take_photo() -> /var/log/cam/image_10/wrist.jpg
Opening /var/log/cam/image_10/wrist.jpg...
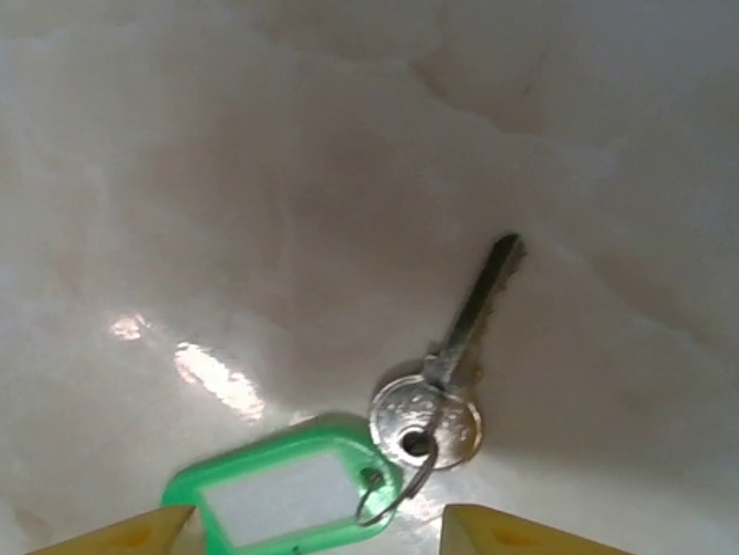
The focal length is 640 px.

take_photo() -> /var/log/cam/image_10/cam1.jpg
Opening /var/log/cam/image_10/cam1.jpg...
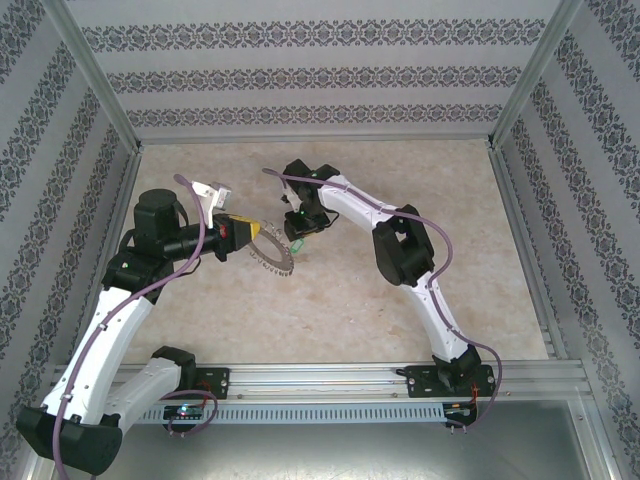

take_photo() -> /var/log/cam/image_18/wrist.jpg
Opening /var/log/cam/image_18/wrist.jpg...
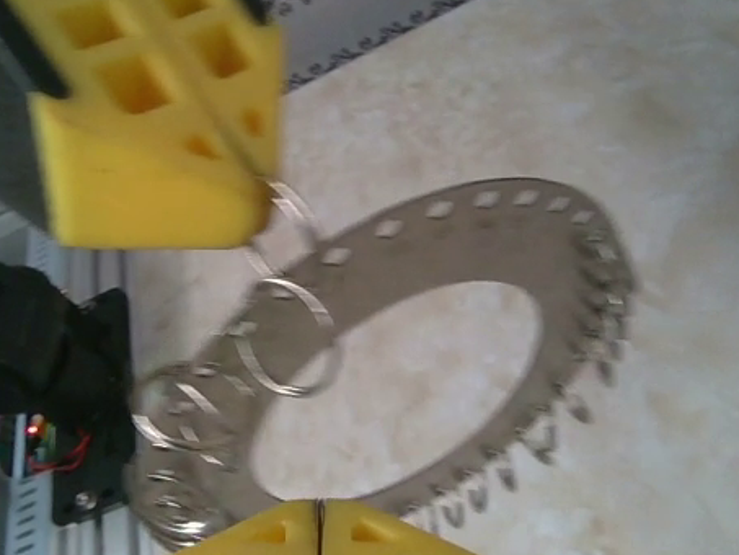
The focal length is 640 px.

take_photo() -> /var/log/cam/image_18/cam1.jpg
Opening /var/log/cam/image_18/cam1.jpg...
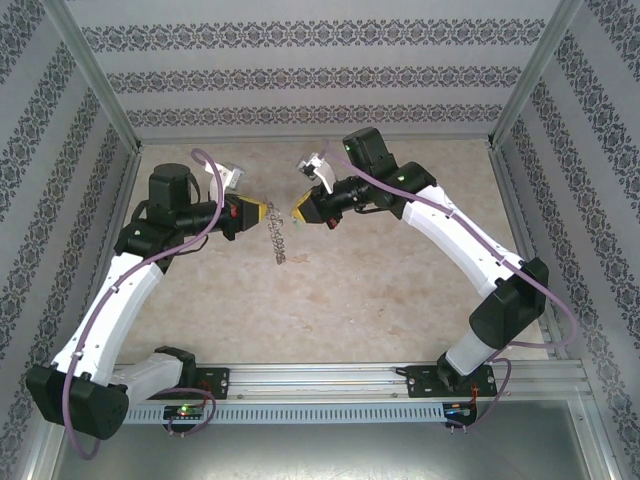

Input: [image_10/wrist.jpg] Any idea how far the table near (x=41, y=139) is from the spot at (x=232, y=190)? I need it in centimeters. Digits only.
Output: 3.5
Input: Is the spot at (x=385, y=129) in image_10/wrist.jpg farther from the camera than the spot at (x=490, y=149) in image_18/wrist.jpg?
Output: Nope.
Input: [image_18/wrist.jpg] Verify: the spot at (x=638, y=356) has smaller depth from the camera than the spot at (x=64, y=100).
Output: Nope.
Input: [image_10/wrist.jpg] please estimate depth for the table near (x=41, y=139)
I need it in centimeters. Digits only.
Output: 10.4
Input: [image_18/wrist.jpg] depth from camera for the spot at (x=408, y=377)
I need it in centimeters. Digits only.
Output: 42.9
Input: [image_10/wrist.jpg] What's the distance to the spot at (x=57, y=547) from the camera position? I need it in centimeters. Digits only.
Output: 7.3
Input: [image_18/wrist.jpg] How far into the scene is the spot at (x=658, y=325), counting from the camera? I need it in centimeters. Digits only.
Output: 39.5
